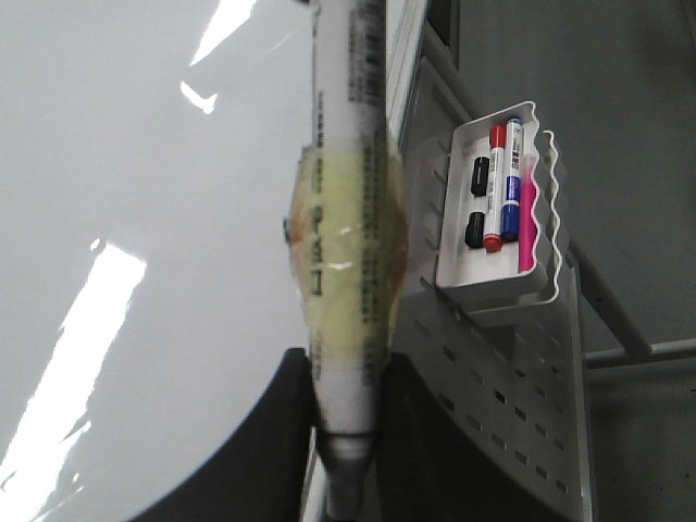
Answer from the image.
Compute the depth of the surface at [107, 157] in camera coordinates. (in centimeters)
32.7 cm

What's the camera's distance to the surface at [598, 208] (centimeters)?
130.8 cm

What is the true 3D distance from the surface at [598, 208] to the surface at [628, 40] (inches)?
25.2 in

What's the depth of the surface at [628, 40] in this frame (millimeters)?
1611 mm

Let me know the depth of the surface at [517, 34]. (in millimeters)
1741 mm

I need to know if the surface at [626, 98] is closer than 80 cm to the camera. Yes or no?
no

